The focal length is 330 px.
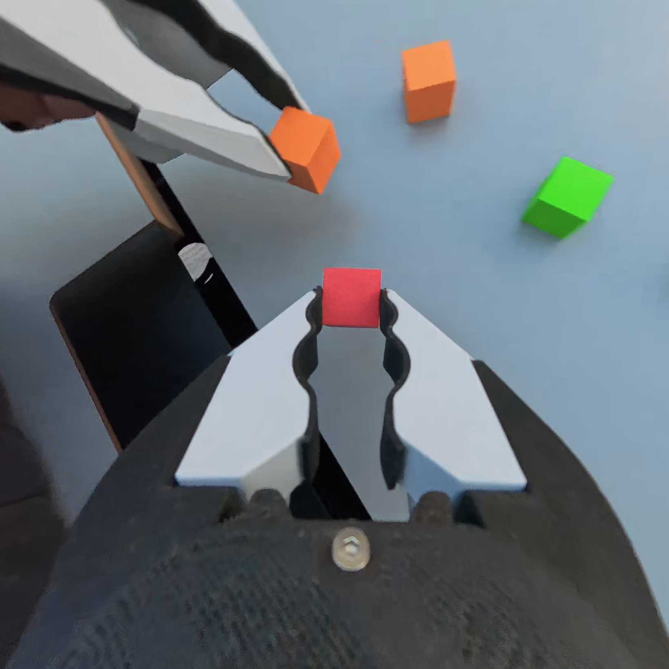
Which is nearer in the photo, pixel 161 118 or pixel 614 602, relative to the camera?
pixel 614 602

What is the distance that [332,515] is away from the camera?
189 mm

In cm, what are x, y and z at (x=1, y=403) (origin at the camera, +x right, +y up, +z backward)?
(-21.8, -4.5, -23.3)

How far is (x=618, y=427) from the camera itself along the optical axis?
160 millimetres

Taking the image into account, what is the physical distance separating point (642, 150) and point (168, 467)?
25.9cm

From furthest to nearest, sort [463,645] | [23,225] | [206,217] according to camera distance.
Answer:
[23,225] → [206,217] → [463,645]

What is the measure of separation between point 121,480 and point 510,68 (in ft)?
0.877

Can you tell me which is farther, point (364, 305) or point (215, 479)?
point (364, 305)

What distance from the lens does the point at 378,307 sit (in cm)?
14.0

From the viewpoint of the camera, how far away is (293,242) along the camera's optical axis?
205 mm

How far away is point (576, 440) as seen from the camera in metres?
0.164

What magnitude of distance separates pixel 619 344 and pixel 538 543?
162mm

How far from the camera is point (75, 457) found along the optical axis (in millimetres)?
223

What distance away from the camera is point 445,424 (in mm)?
74

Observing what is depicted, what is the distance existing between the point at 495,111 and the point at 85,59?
7.81 inches

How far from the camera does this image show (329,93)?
0.209 meters

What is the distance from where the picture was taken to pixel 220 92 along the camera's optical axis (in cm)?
22.5

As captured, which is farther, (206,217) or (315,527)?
(206,217)

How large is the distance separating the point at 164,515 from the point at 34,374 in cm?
24.4

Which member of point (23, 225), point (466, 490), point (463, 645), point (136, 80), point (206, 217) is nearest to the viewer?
point (463, 645)

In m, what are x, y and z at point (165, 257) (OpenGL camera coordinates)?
(-0.110, 0.051, -0.222)

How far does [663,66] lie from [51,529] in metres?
0.443

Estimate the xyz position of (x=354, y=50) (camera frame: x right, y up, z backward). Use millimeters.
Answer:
(14, 187, -207)
